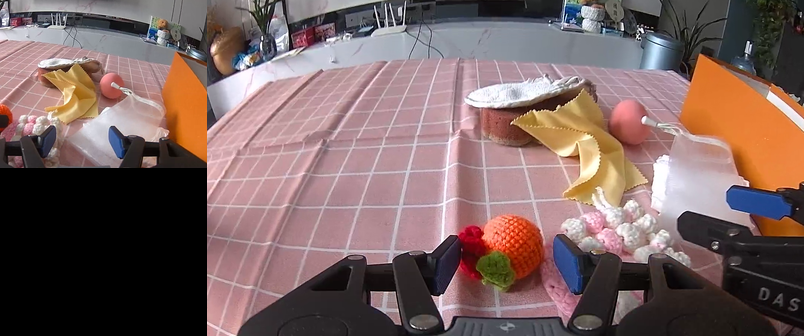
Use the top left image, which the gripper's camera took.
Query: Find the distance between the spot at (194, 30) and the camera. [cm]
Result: Roughly 151.2 centimetres.
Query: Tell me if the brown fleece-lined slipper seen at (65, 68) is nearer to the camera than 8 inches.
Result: No
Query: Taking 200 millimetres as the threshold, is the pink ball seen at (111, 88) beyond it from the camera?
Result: Yes
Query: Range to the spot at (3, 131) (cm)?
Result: Approximately 16.3 centimetres.
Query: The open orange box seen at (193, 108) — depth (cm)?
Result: Depth: 17.4 centimetres.
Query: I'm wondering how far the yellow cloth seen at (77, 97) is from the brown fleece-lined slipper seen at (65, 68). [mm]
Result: ~77 millimetres
